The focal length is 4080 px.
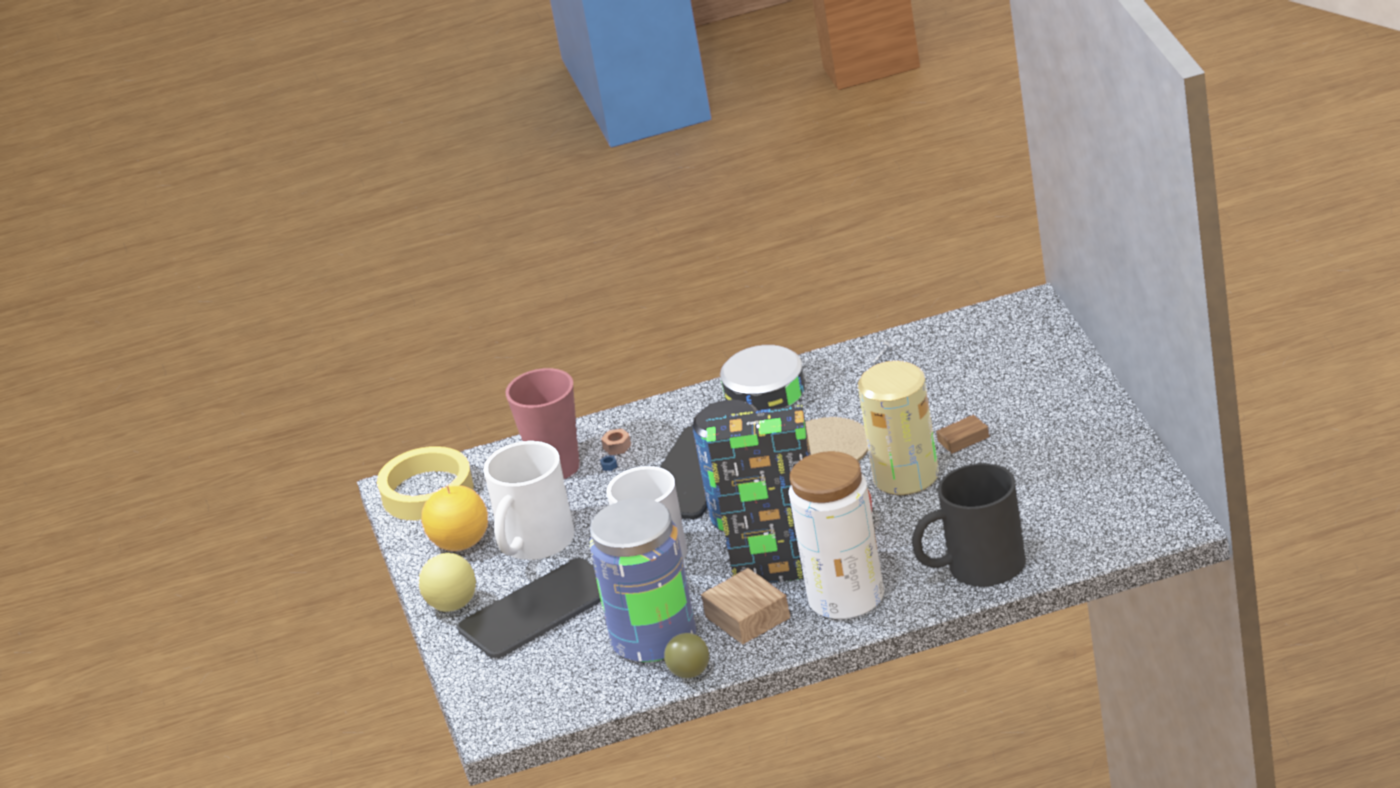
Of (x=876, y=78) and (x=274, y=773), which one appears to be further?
(x=876, y=78)

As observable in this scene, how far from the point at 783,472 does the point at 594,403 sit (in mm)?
1897

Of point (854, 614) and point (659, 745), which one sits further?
point (659, 745)

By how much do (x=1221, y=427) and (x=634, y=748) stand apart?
4.786 ft

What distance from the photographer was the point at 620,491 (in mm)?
4023

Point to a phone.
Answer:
(533, 609)

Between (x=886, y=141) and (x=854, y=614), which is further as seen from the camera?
(x=886, y=141)

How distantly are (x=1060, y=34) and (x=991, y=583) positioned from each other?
0.547 metres

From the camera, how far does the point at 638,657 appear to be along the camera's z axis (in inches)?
153.13

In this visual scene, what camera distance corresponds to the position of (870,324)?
5839mm

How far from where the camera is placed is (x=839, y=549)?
385.2 centimetres

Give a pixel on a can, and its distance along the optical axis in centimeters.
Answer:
(898, 427), 400.9 centimeters

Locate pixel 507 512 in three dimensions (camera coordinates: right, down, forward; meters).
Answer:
(-0.190, 0.117, 4.041)

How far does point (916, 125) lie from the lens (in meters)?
6.284

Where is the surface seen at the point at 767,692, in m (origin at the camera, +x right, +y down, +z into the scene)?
(0.064, 0.283, 3.867)

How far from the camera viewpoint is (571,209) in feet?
20.457

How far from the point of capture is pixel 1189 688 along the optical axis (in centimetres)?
423.7

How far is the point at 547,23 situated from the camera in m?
6.745

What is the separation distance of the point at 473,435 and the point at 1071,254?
171.5 cm
